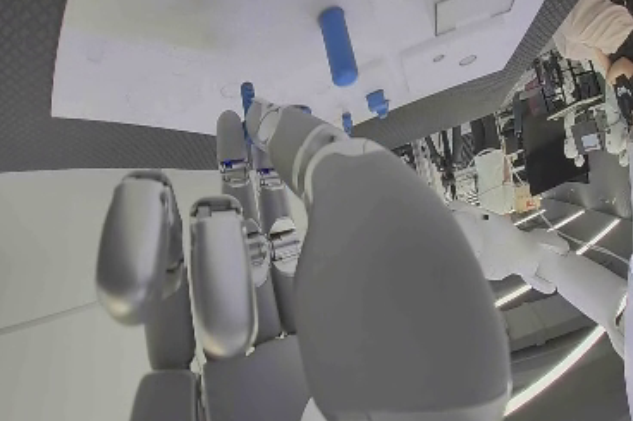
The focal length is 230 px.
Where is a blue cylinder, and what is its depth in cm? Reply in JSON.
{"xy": [334, 31], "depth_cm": 12.9}
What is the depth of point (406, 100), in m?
0.329
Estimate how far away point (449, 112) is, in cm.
48.0
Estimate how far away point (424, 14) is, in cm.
15.5
